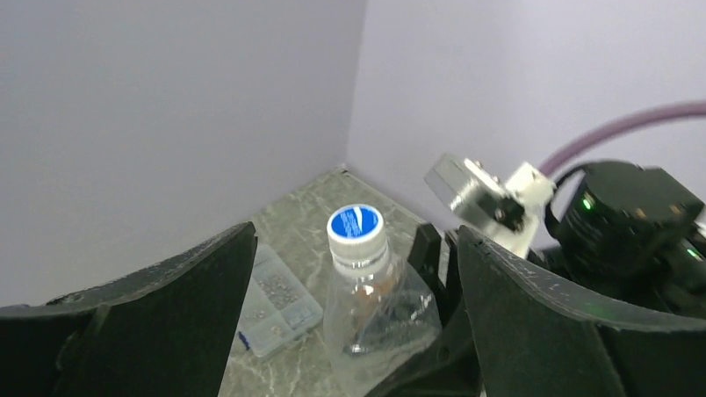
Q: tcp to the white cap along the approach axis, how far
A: 27 millimetres.
